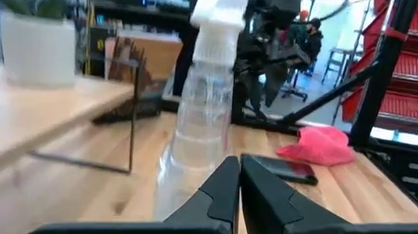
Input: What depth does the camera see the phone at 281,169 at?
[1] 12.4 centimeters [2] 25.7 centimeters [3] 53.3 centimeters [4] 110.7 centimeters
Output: [3] 53.3 centimeters
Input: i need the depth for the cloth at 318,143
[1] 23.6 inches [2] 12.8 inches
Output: [1] 23.6 inches
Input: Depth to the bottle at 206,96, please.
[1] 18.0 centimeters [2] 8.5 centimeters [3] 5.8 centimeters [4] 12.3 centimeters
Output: [1] 18.0 centimeters
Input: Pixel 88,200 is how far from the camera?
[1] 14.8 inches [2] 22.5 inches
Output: [1] 14.8 inches
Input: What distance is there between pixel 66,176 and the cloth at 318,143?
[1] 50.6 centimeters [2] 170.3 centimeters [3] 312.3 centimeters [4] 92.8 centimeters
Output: [1] 50.6 centimeters
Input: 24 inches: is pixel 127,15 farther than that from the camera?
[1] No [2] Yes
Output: [2] Yes
